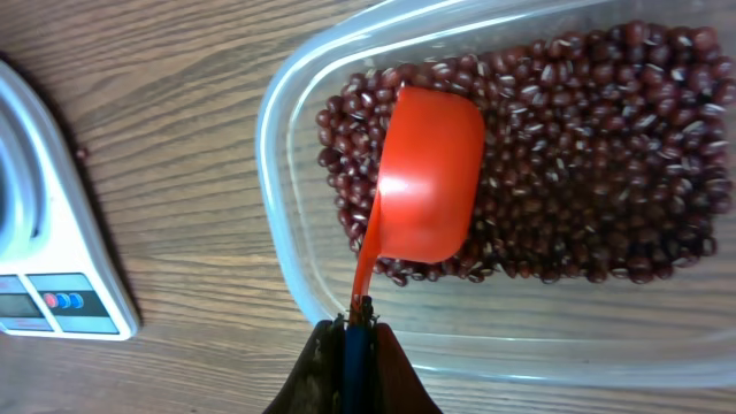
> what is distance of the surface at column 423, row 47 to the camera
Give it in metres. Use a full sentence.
Relative to the camera, the surface at column 423, row 47 sits at a depth of 0.145 m.
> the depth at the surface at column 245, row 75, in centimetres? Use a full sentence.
Relative to the camera, the surface at column 245, row 75 sits at a depth of 19.7 cm.
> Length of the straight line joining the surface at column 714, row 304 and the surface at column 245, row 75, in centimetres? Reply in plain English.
Straight-line distance, the surface at column 714, row 304 to the surface at column 245, row 75: 24.6 cm.
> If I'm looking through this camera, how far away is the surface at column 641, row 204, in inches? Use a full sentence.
In this image, the depth of the surface at column 641, row 204 is roughly 5.2 in.
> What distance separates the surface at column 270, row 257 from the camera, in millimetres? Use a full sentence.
The camera is separated from the surface at column 270, row 257 by 228 mm.
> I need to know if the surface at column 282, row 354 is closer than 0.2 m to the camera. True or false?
false
